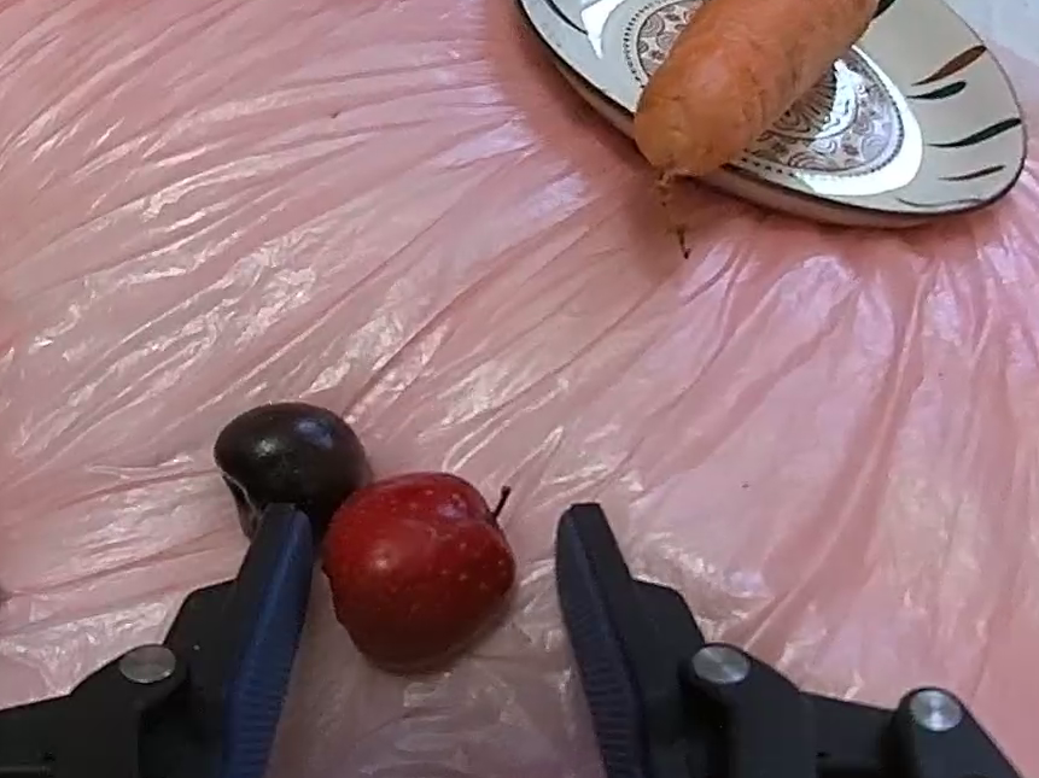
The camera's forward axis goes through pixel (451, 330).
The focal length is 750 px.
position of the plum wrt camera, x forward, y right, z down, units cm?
11.9, -2.4, 2.1
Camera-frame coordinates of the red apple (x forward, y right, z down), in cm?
10.5, -0.2, 3.5
